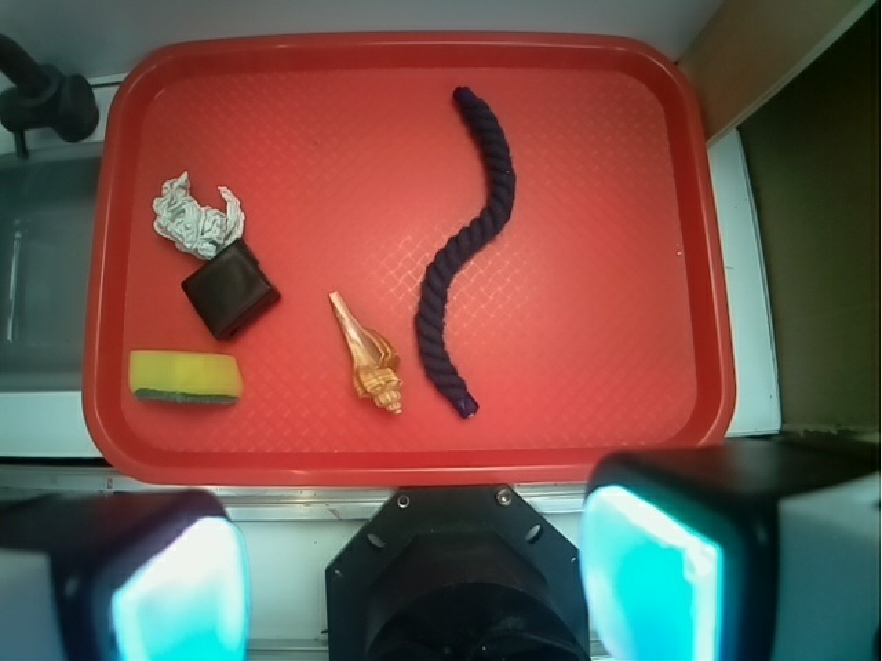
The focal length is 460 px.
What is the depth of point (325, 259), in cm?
29.5
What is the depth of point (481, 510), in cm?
26.2
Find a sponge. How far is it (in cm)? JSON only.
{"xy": [182, 378], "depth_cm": 24.8}
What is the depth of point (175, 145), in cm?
30.5
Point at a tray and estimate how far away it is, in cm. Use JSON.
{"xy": [589, 322], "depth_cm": 29.2}
